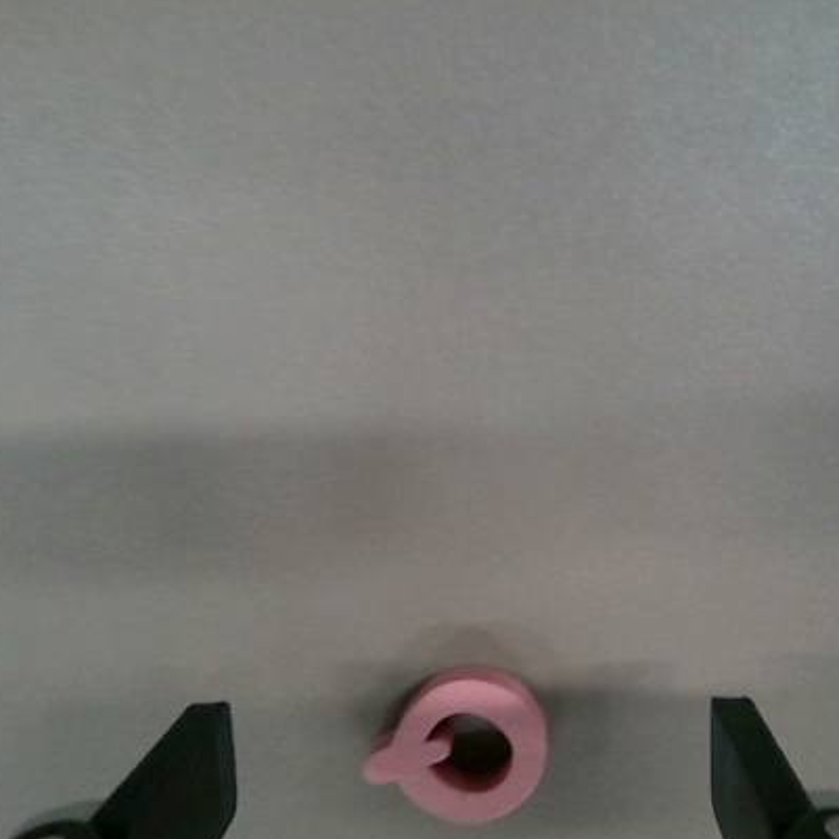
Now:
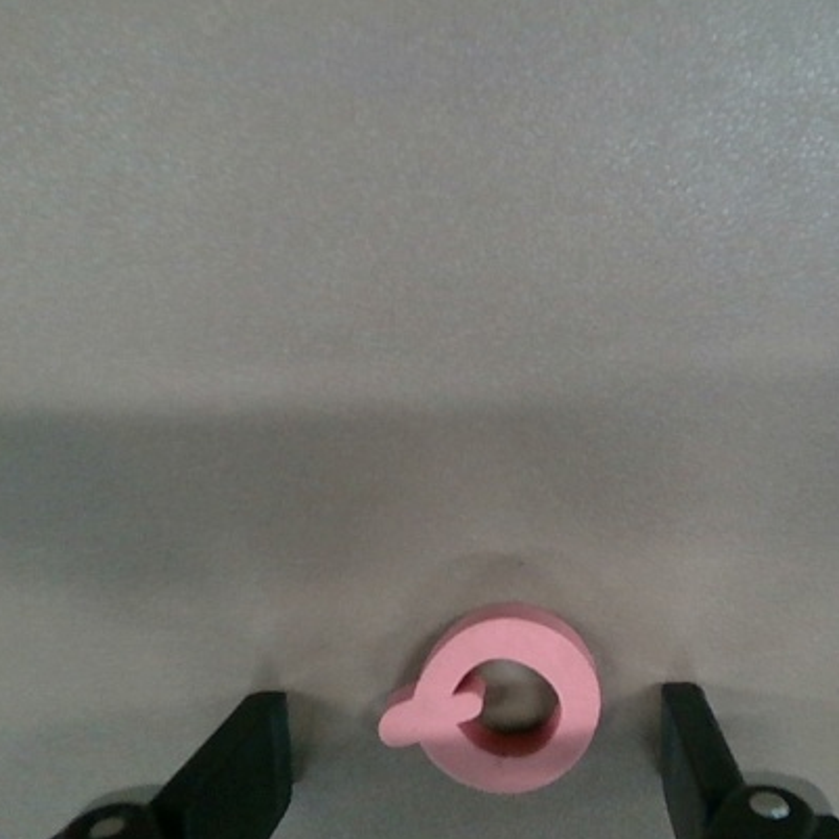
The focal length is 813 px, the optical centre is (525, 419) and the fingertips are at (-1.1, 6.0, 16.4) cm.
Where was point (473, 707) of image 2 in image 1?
[444, 750]
